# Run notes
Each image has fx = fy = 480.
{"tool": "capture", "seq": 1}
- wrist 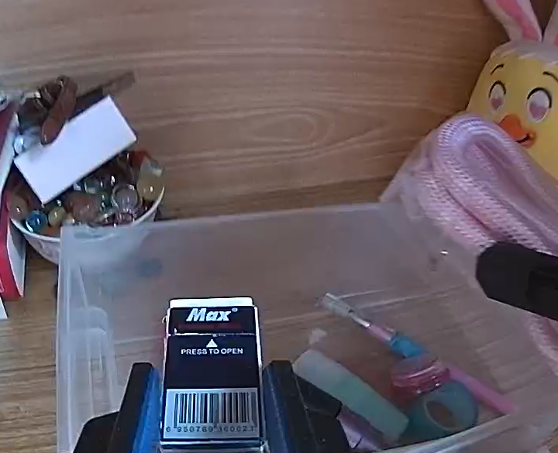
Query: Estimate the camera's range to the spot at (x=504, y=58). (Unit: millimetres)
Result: 371mm.
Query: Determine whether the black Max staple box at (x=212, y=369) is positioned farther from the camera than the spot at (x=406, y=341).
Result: No.
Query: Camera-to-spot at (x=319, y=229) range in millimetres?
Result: 279mm.
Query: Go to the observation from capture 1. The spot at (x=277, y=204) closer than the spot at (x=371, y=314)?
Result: No.
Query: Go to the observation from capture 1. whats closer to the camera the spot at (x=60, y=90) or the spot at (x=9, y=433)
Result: The spot at (x=9, y=433).
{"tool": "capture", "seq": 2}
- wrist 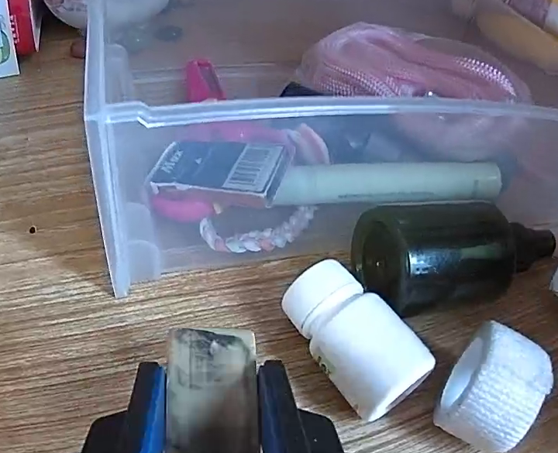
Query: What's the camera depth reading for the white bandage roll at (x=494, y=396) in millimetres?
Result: 122mm.
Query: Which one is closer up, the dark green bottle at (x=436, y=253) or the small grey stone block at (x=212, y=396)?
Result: The small grey stone block.
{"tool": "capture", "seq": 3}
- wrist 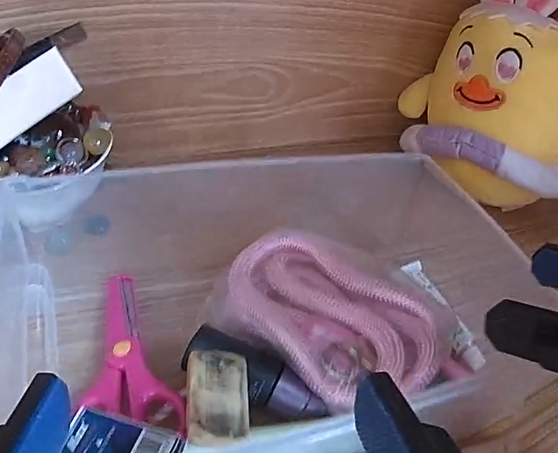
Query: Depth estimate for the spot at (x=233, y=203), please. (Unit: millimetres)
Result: 264mm.
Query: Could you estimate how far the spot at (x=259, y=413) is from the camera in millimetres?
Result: 195mm.
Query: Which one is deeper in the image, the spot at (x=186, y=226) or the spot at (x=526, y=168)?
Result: The spot at (x=526, y=168).
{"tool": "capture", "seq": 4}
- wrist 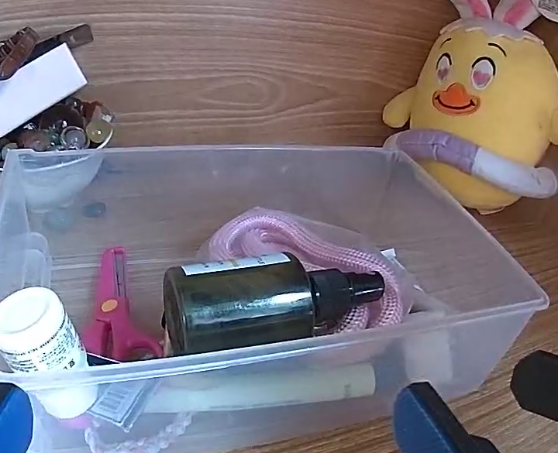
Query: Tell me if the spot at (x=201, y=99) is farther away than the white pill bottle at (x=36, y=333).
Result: Yes.
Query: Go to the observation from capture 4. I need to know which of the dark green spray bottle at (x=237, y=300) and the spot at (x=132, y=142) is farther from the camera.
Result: The spot at (x=132, y=142).
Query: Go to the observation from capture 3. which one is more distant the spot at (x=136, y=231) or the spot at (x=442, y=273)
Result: The spot at (x=442, y=273).
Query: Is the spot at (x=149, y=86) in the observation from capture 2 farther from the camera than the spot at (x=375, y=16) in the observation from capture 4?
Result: No.
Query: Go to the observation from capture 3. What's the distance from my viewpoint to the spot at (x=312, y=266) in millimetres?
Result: 246mm.
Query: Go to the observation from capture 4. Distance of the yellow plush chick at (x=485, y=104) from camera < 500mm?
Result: Yes.
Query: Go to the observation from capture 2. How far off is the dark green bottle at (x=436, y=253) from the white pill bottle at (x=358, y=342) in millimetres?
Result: 40mm.
